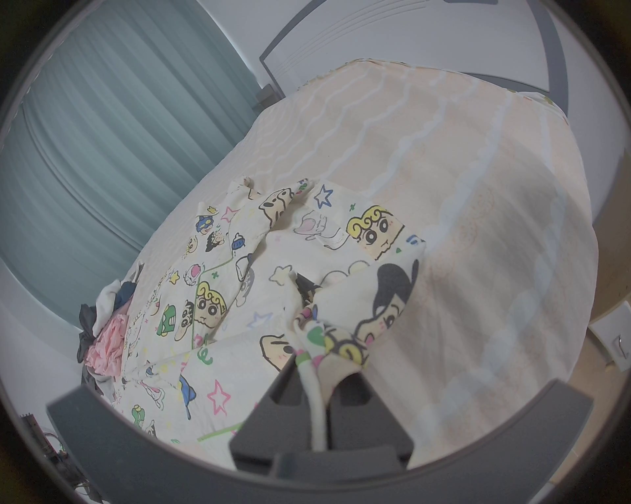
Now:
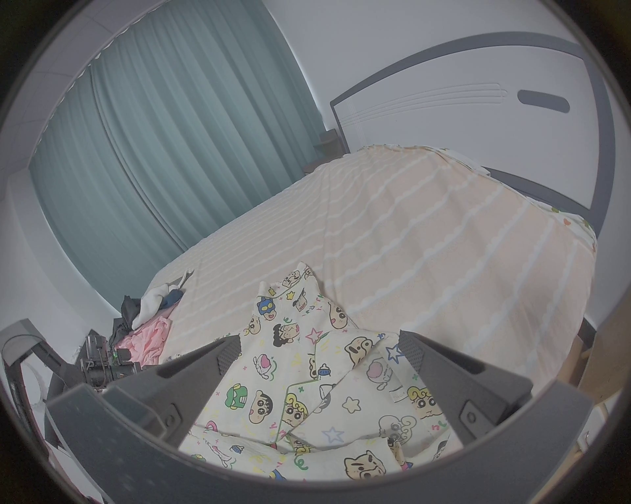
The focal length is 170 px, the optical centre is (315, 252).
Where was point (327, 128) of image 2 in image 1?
[262, 85]
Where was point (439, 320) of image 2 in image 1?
[404, 172]
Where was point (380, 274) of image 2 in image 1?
[316, 163]
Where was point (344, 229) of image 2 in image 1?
[277, 148]
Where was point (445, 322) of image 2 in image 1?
[415, 171]
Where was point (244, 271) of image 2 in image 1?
[183, 234]
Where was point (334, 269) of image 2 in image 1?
[266, 182]
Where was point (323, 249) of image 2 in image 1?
[256, 173]
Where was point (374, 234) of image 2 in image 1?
[308, 136]
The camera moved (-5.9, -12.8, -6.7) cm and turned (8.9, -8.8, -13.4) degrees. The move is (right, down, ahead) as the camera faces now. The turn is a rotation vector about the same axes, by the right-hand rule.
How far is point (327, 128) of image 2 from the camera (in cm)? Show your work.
Match in image 1: (262, 85)
Lens distortion: too large to triangulate
Estimated depth ≈ 130.8 cm
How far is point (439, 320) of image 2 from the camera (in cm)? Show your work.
Match in image 1: (404, 172)
Lens distortion: too large to triangulate
Estimated depth ≈ 20.2 cm
